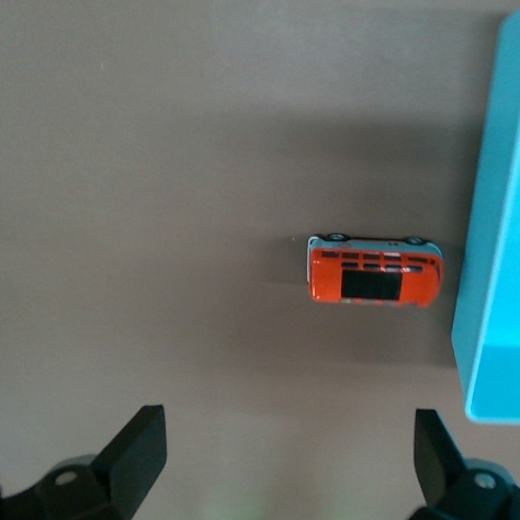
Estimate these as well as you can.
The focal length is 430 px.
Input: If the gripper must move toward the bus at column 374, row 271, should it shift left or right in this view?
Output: right
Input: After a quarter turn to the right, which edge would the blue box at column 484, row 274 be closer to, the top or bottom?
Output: bottom
